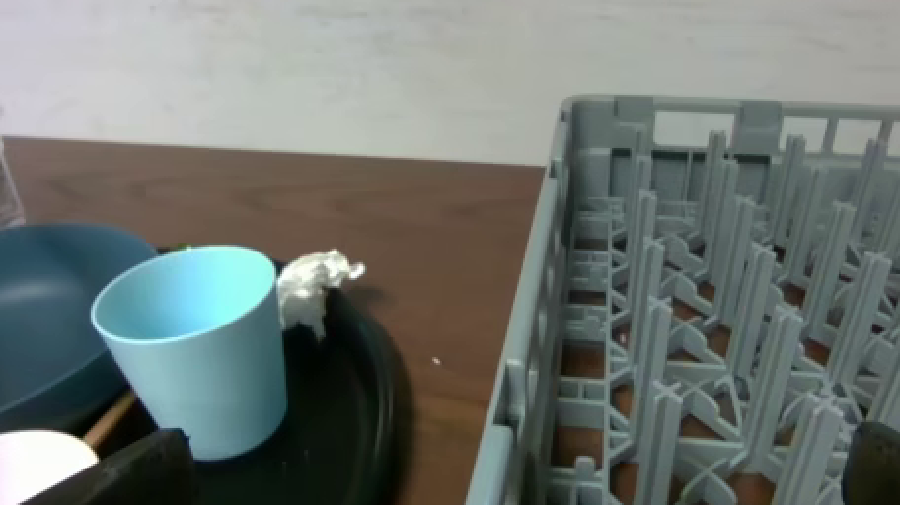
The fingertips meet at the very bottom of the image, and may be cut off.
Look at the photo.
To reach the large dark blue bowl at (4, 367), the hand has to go left.
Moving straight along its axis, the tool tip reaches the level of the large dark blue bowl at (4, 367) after 22.9 centimeters.
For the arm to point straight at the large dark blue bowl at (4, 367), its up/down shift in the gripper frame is 14.3 centimeters down.
